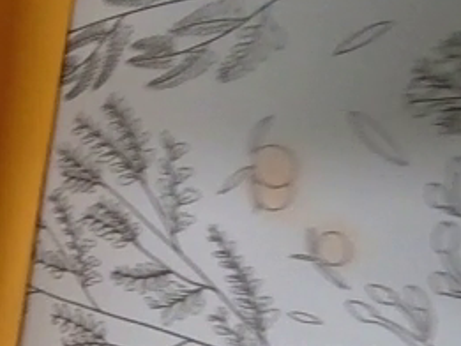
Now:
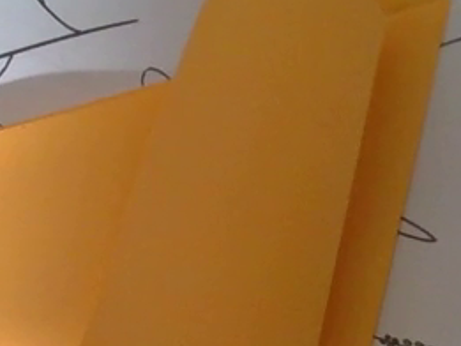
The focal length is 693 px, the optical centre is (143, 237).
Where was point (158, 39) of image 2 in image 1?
out of view
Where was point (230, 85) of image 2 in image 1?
out of view
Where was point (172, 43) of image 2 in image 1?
out of view
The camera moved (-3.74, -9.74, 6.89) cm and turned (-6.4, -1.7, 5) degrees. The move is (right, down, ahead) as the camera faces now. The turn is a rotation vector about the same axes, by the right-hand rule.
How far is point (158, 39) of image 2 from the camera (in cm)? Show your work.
Match in image 1: out of view, so can't triangulate
Depth by eye ~ 8.7 cm
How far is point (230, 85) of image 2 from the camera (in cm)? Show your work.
Match in image 1: out of view, so can't triangulate
Depth by eye ~ 7.6 cm
